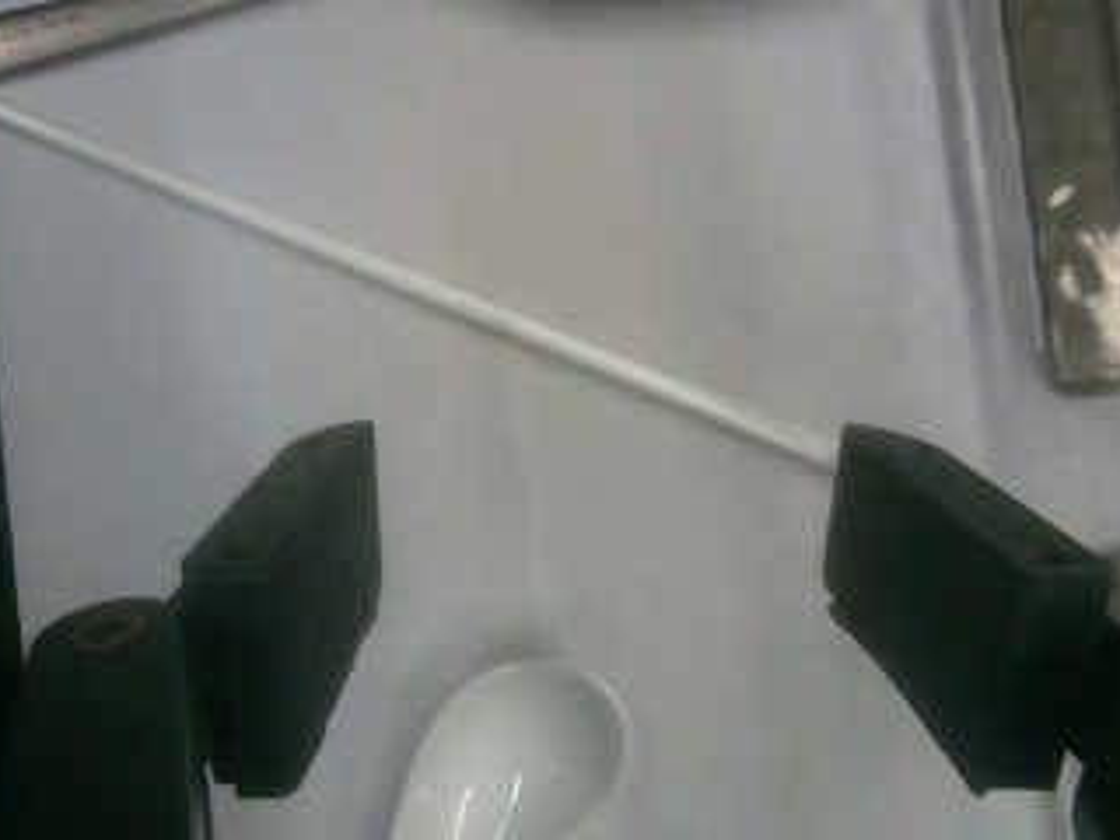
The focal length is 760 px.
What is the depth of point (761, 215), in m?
0.20
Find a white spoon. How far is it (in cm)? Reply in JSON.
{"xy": [523, 754], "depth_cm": 17.5}
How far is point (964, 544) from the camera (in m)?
0.07
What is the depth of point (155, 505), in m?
0.17
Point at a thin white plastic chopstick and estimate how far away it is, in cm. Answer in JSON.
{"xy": [796, 442], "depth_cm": 19.9}
